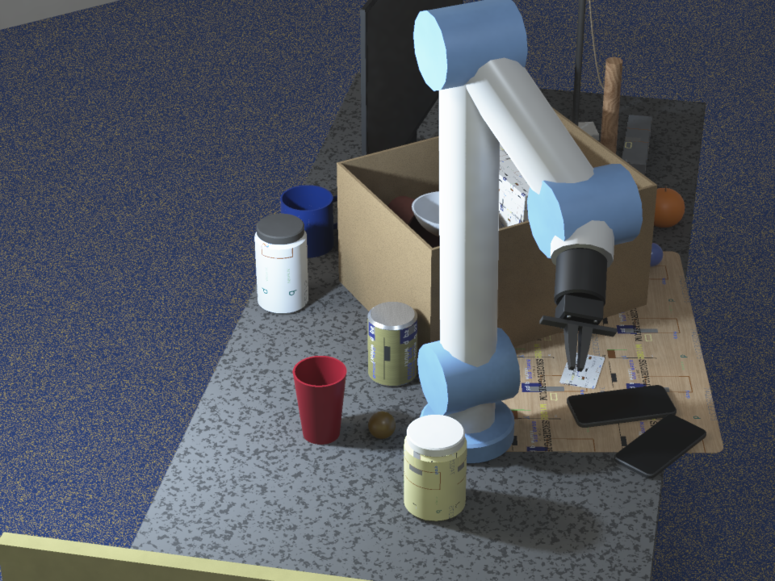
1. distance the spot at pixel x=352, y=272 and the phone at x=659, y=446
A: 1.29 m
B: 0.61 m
B
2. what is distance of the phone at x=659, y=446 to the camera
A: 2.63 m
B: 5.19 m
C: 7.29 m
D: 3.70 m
A
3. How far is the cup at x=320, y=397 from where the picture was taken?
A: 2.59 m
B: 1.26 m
A
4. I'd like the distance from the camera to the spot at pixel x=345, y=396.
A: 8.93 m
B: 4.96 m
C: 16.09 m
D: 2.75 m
D
